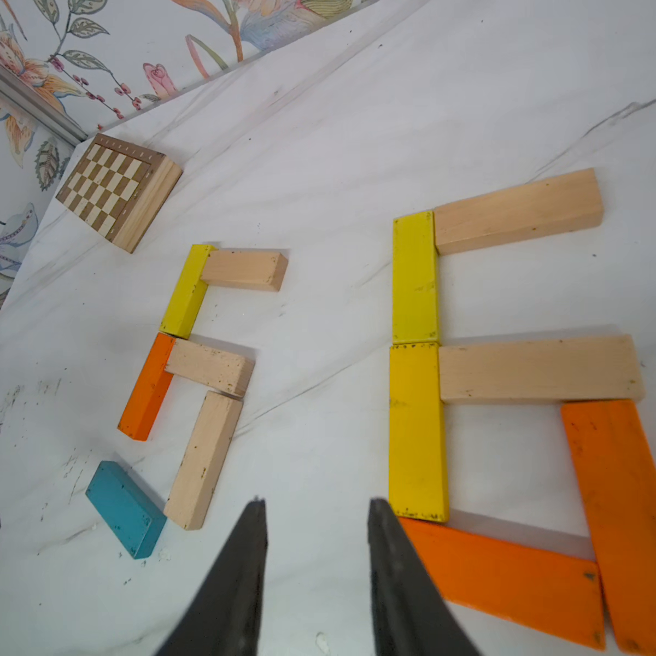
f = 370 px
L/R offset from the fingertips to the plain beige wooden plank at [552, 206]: right by 13.9 centimetres
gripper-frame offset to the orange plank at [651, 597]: right by 13.1 centimetres, down by 6.8 centimetres and forward by 2.1 centimetres
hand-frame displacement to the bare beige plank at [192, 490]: left by 9.1 centimetres, down by 14.1 centimetres and forward by 12.5 centimetres
